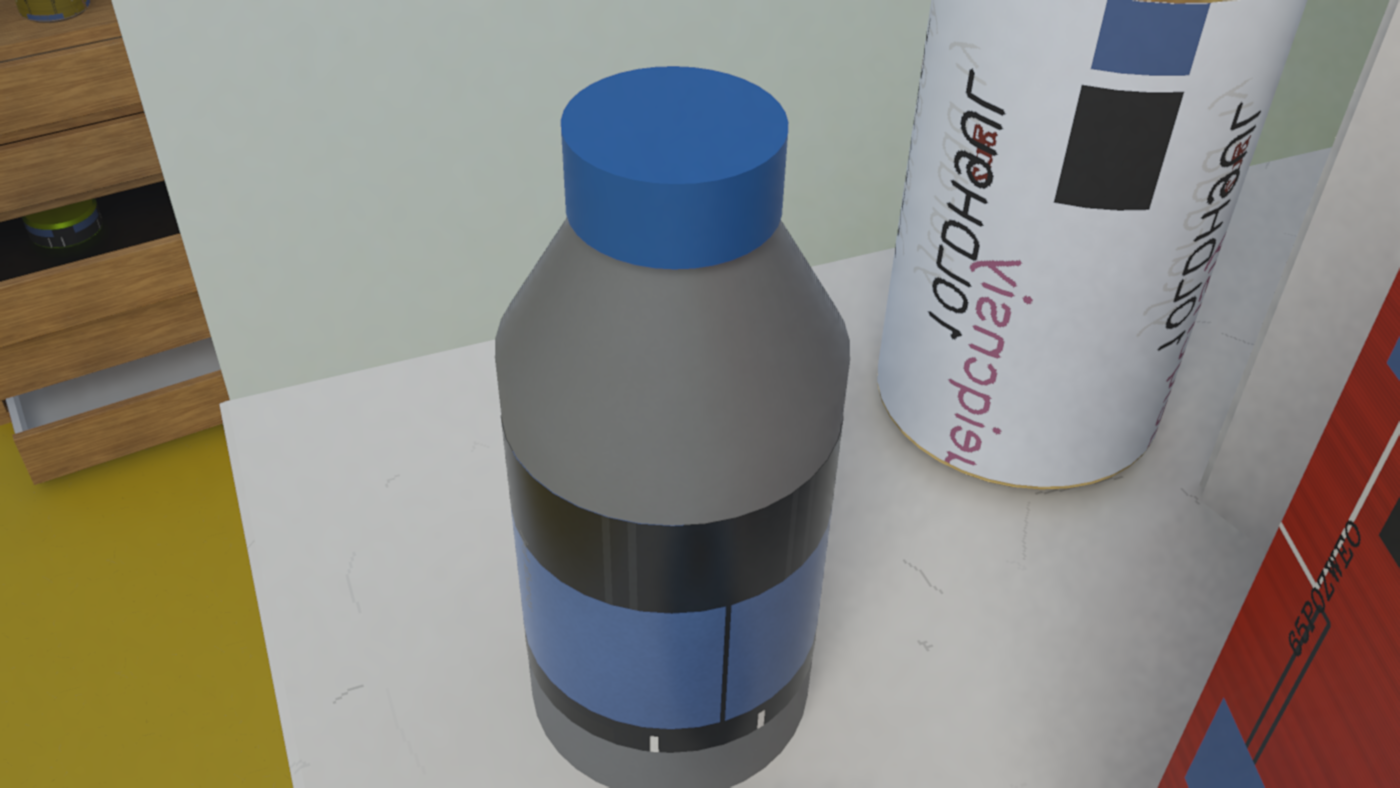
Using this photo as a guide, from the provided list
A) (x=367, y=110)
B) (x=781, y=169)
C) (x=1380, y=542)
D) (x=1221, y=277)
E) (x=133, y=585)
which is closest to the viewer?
(x=1380, y=542)

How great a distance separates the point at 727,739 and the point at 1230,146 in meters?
0.14

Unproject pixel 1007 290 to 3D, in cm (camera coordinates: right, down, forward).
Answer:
(6.0, -2.0, 25.6)

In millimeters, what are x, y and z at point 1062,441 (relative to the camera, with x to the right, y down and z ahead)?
(77, 10, 278)

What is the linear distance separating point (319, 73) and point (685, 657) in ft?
1.25

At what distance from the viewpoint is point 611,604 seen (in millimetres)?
200

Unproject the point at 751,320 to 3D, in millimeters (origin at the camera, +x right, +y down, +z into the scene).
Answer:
(7, -10, 177)

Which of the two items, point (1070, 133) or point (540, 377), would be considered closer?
point (540, 377)

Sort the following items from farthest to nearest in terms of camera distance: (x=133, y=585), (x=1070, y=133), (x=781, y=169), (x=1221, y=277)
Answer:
(x=133, y=585), (x=1221, y=277), (x=1070, y=133), (x=781, y=169)

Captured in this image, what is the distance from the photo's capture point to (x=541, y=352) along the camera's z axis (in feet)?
0.60

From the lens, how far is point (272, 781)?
129.2cm

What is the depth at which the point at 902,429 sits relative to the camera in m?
0.30

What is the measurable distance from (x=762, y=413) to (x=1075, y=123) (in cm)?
9.0

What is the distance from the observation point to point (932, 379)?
0.28 m

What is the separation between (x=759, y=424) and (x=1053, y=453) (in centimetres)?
12.1

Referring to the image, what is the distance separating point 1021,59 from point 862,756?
0.420 ft

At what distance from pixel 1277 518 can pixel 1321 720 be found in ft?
0.53

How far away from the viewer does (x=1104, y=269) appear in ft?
0.81

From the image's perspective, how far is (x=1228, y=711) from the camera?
5.64 inches

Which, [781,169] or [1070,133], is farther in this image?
[1070,133]

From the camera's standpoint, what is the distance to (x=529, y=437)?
18.7 cm

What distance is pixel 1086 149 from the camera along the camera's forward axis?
0.23 m
